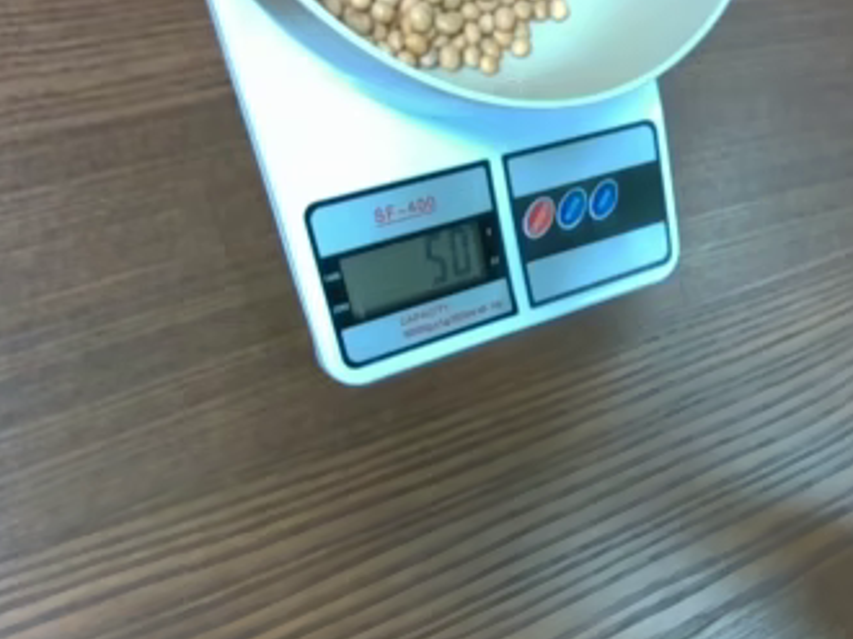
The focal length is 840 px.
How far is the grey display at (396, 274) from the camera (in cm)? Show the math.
Physical span ≈ 5.1 cm
Endpoints: (348, 289), (485, 249)
Span in the image = √((485 − 348)² + (289 − 249)²) = 143 px
Distance = focal length × physical span / span in the image = 840 × 5.1 / 143 = 30.0 cm
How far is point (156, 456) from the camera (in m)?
0.27
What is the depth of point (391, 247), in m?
0.28
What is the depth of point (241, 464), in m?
0.28
